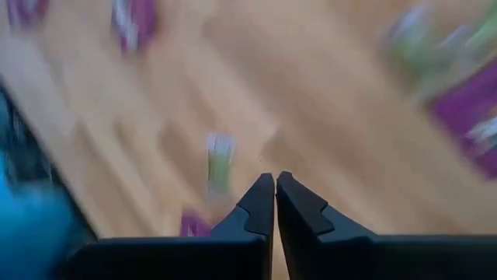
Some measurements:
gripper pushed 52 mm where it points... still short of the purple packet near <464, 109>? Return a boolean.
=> true
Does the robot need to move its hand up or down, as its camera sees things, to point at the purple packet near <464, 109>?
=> up
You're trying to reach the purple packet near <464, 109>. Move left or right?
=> right
